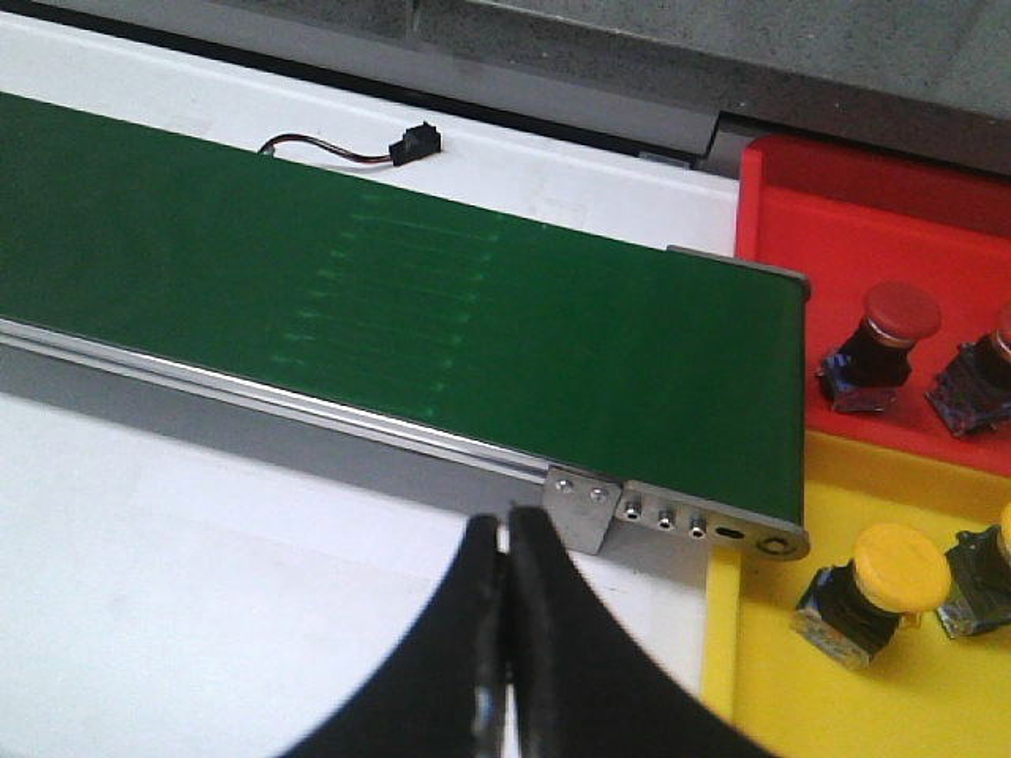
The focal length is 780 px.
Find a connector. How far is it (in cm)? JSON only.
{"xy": [422, 141], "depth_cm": 56.3}
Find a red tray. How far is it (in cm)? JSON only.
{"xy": [847, 217], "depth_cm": 56.1}
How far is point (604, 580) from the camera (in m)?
0.382
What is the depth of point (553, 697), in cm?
7.0
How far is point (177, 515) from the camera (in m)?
0.384
